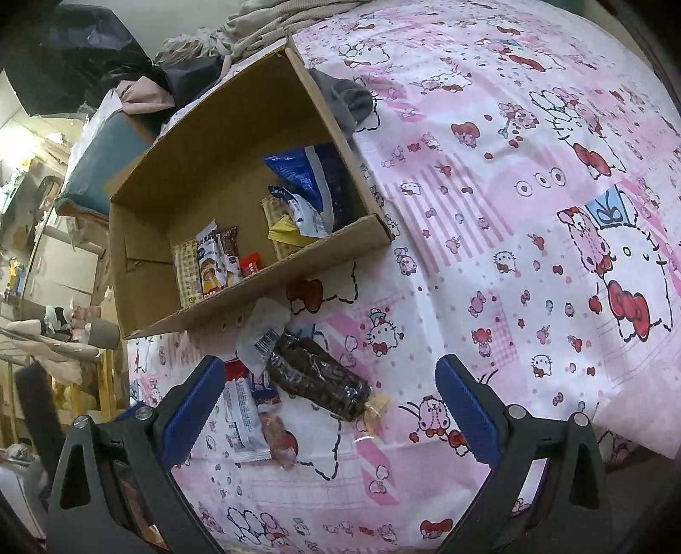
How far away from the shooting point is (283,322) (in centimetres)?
22.8

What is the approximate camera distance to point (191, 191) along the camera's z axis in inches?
11.89

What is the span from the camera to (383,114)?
0.254 m

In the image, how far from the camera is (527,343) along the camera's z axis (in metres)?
0.145

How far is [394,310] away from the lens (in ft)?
0.663

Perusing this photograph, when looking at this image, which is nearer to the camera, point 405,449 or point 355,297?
point 405,449

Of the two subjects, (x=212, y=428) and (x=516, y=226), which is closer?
(x=516, y=226)

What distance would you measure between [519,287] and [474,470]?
13.6 centimetres

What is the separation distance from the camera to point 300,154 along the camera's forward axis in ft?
0.751

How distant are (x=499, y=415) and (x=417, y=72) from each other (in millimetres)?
376

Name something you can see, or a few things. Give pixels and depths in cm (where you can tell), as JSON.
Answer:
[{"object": "pink cartoon-print bedsheet", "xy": [489, 212], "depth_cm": 17.8}, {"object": "white pouch", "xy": [264, 328], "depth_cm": 23.2}, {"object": "teal cushion", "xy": [101, 166]}, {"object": "dark brown wrapped cake", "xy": [317, 380], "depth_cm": 19.9}, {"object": "cardboard box", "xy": [141, 238], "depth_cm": 27.5}]

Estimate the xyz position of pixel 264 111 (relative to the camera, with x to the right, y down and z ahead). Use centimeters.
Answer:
(-6.8, -17.8, 22.3)

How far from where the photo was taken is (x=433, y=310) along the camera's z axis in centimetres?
18.6

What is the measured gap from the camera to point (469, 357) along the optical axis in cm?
16.3

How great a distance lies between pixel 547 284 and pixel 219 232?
0.320 meters

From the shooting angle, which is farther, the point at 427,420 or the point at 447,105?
the point at 447,105

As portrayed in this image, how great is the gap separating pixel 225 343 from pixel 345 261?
15.8cm

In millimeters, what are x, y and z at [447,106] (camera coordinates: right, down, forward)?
(128, -193, 217)
